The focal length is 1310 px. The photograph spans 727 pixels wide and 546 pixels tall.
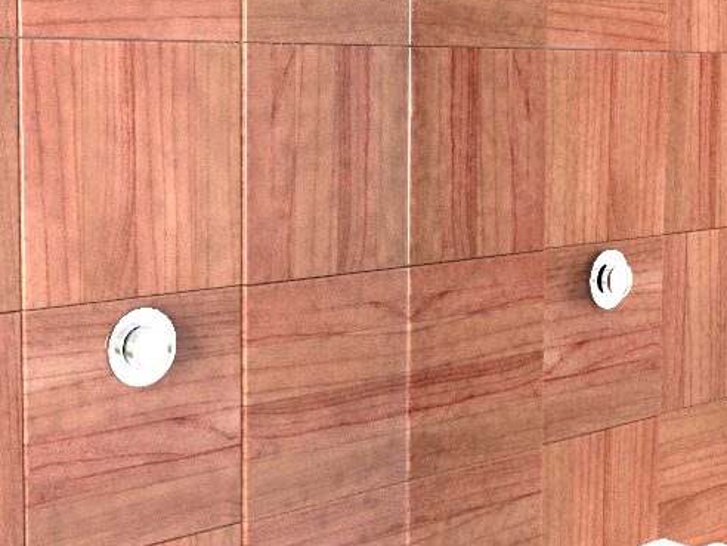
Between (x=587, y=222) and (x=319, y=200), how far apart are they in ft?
1.19

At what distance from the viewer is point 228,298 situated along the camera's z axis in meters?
1.71

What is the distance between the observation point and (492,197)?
1779 mm

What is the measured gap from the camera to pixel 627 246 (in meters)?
1.62

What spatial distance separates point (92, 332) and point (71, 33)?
1.18ft

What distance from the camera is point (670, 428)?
1601 mm

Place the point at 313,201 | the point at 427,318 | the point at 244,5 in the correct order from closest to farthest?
the point at 244,5 → the point at 313,201 → the point at 427,318

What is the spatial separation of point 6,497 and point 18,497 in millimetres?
16

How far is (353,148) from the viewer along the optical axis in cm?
182

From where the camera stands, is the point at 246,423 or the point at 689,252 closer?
the point at 689,252

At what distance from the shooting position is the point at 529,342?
5.76 ft

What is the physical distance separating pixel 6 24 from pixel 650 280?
817 millimetres

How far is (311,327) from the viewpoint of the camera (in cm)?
180

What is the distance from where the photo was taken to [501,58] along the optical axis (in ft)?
5.71

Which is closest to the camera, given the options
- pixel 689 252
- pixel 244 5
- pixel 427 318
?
pixel 689 252

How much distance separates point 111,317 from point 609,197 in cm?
63

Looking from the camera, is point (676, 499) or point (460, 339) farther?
point (460, 339)

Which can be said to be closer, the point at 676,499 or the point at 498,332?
the point at 676,499

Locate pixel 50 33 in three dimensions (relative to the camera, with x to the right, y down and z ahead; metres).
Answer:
(-0.36, -0.28, 1.50)

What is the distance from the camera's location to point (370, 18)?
5.94 ft

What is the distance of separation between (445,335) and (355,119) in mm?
331

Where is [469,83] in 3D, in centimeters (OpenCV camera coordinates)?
(14, -26, 179)

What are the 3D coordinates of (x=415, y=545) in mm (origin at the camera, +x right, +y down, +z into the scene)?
(75, 395, 1961)
